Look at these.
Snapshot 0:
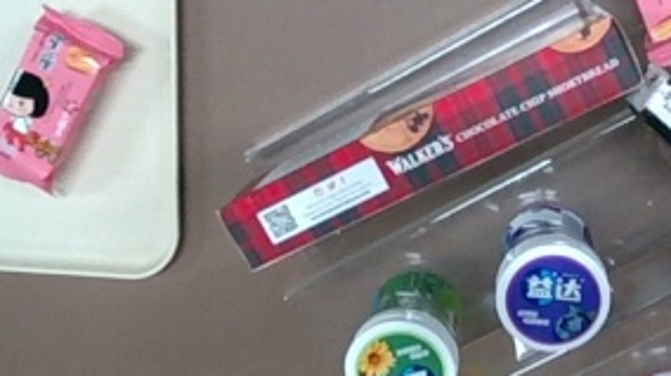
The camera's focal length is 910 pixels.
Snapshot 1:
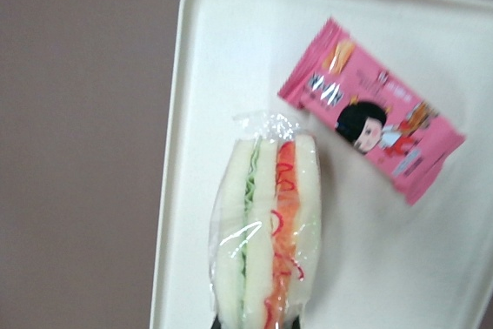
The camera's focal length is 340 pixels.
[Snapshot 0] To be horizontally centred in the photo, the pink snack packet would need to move right.
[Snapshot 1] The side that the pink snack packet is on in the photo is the right.
